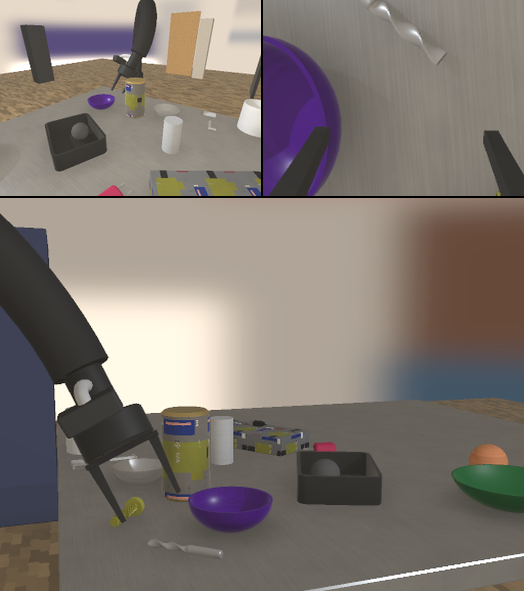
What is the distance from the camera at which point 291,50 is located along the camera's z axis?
0.491 ft

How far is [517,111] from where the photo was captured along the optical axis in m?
0.132

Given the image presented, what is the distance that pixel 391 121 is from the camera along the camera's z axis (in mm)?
167

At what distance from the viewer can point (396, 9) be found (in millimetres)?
152
